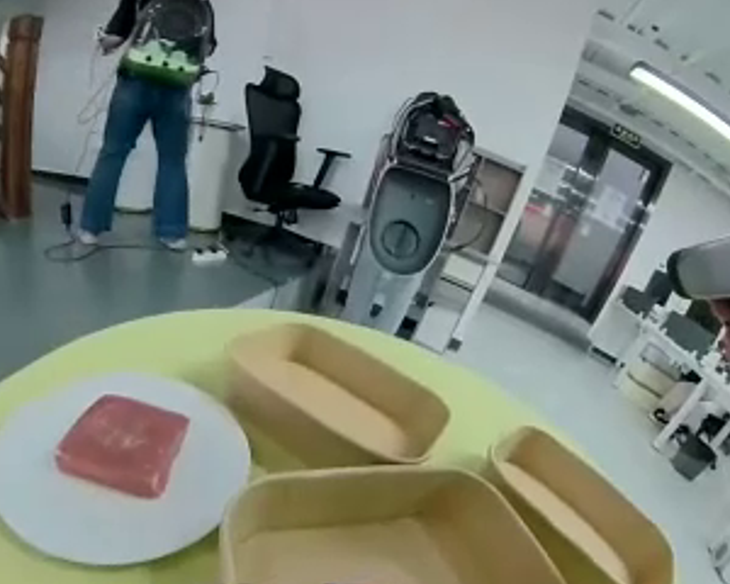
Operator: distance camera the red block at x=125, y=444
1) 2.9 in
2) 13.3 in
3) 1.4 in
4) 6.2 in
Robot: 4
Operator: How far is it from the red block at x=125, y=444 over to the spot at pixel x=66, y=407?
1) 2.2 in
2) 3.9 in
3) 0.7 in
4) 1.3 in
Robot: 1
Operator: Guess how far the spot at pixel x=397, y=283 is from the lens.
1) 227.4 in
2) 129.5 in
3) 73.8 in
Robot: 3
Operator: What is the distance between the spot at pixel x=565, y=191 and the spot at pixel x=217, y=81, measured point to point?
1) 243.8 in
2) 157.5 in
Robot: 2
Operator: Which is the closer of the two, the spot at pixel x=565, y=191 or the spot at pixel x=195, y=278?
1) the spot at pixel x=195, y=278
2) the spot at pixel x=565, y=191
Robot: 1
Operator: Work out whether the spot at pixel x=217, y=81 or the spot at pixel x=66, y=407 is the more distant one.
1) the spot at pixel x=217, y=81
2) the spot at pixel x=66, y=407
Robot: 1
